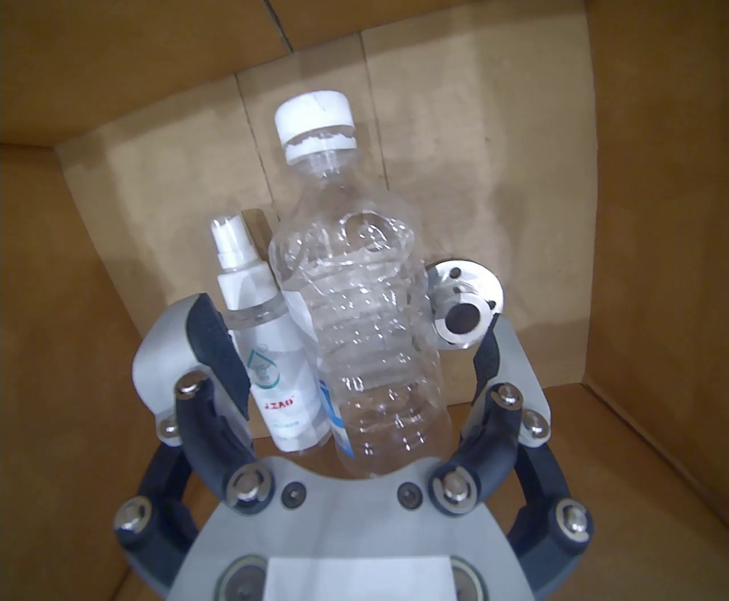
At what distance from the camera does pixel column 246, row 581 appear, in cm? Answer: Roughly 4.7 centimetres.
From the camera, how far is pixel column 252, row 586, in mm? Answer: It's 47 millimetres away.
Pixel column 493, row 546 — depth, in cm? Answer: 5.2 centimetres.
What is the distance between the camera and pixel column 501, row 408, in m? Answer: Maybe 0.077 metres.
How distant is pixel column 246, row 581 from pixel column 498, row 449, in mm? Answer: Around 62 millimetres.
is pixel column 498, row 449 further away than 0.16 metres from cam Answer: no
